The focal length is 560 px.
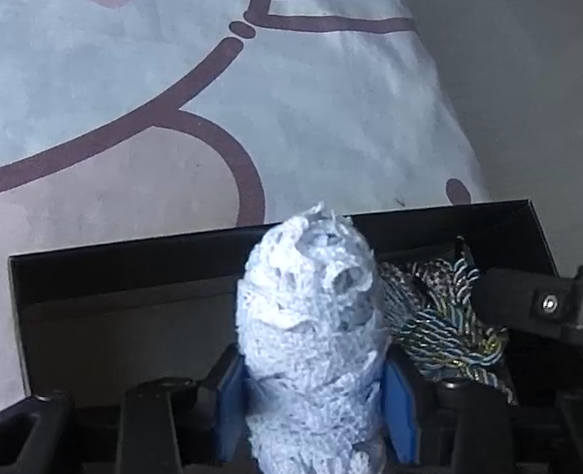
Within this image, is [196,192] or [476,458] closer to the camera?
[476,458]

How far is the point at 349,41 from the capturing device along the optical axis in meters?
0.31

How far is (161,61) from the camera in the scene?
0.842ft

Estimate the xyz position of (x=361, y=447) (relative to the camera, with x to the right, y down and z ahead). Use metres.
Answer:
(0.017, 0.051, 0.130)

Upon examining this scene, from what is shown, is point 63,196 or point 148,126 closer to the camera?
point 63,196

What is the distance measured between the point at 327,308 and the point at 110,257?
0.207ft

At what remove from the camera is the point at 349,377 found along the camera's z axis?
129mm

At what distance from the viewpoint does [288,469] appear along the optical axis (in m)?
0.13

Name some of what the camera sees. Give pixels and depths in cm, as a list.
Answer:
- open black box [137, 318]: 20.4 cm
- white sheet [32, 32]: 23.5 cm

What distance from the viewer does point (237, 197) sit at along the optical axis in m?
0.24

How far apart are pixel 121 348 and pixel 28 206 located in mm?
68

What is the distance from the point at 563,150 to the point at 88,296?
65.5 cm

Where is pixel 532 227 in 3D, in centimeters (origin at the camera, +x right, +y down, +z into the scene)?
(9.9, -0.3, 21.6)

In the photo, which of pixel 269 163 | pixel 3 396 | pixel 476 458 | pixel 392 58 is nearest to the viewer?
pixel 476 458

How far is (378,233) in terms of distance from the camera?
0.676ft

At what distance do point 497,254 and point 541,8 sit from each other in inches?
29.58

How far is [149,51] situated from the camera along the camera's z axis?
25.6cm

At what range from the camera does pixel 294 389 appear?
0.13 m
